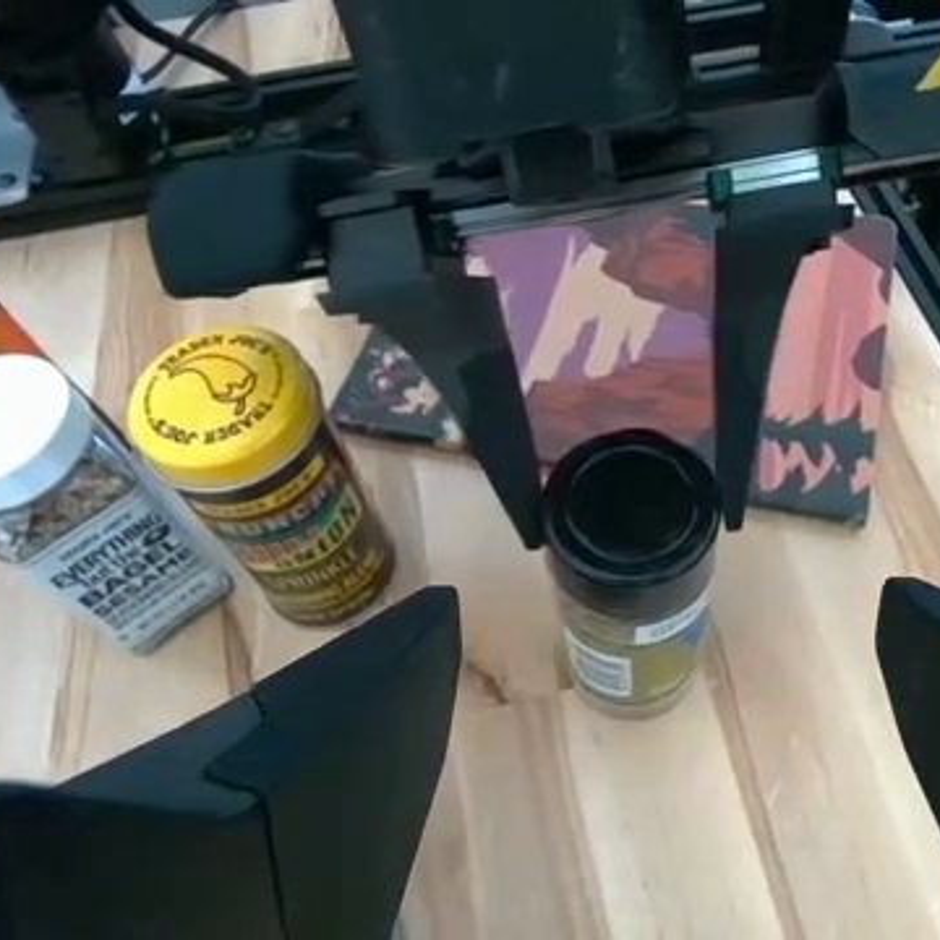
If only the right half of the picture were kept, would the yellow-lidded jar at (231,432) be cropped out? yes
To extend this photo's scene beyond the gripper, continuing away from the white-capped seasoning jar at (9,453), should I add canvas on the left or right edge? right
